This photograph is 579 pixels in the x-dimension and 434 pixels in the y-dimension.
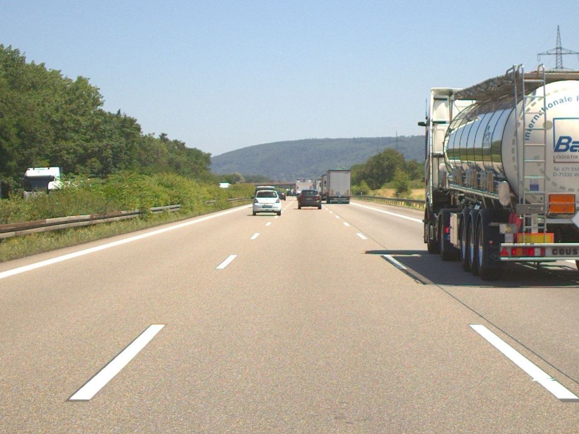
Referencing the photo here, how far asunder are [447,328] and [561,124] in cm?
678

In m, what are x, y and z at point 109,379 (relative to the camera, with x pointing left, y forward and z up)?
(1.44, 12.06, -1.29)

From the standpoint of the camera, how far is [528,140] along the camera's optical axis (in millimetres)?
22386

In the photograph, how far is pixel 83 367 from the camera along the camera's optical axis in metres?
12.9

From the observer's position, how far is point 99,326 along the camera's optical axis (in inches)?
654

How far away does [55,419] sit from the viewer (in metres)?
10.1

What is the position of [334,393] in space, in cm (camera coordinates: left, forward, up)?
(-34, 1118, -130)

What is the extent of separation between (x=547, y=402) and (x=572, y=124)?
39.1 feet

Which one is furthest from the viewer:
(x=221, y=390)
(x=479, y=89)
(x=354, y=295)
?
(x=479, y=89)

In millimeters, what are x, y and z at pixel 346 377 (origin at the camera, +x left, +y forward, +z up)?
(-466, 12212, -1298)

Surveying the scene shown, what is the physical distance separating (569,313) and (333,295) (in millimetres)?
3959

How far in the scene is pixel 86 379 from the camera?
1203 cm

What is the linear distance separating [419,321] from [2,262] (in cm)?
1416

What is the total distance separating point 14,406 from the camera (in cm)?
1070

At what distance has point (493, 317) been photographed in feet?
58.4

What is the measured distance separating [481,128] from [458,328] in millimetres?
12560

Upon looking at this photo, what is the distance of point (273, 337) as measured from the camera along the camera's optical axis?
15464 mm

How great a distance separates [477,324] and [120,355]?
4.90 m

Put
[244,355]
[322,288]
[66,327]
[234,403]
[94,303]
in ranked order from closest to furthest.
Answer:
[234,403] → [244,355] → [66,327] → [94,303] → [322,288]

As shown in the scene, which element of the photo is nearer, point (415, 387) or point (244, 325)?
point (415, 387)

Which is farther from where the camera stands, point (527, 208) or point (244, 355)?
point (527, 208)

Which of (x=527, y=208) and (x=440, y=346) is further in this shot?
(x=527, y=208)

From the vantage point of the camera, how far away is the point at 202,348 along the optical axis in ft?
47.3
